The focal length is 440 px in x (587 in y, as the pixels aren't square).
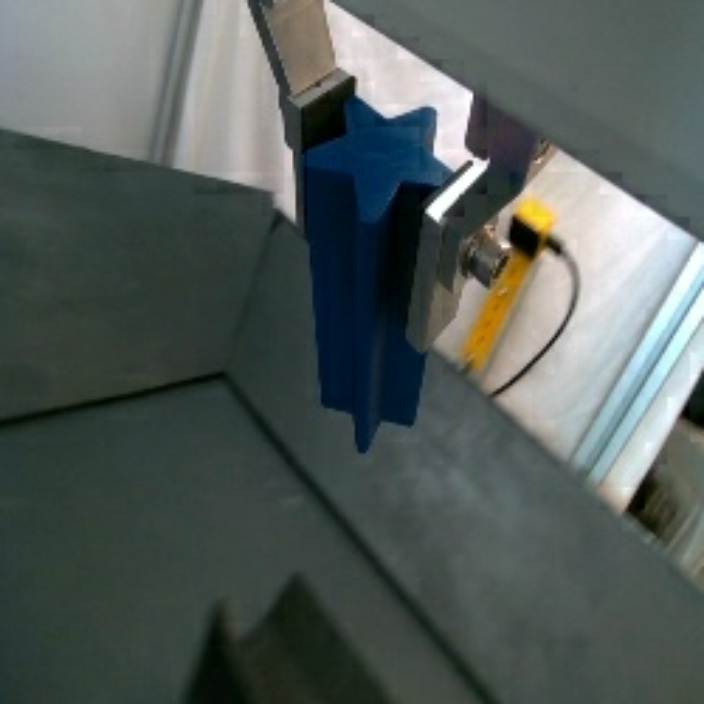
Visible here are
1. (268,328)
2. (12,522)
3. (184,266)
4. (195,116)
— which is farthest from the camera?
(195,116)

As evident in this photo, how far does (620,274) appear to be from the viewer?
549mm

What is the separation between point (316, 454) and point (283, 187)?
0.432 metres

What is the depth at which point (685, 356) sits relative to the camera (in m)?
0.498

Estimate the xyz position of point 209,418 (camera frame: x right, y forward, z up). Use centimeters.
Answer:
(-17.4, 53.5, -6.1)

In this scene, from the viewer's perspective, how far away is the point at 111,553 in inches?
14.10

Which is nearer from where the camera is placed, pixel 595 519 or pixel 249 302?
pixel 595 519

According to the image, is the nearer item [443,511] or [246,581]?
[246,581]

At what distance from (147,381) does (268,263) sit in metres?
0.229

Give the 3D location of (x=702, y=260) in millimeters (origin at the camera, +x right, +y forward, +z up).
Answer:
(384, 486, 75)

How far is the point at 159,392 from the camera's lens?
1.713 ft

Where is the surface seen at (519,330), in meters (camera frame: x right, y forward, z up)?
(0.233, 0.618, 0.022)

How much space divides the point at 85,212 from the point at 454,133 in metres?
0.484

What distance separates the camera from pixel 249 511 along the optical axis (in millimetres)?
460

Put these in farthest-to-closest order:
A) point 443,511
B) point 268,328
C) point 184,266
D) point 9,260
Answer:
point 268,328
point 184,266
point 443,511
point 9,260

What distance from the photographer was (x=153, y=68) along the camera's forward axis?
91.3cm

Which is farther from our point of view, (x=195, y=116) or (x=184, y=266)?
(x=195, y=116)

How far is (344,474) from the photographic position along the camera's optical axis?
1.722ft

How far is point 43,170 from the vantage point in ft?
1.423

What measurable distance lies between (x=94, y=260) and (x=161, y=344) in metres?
0.101

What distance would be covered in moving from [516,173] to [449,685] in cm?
42.8

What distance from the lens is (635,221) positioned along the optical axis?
542 mm

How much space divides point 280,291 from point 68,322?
0.275 meters
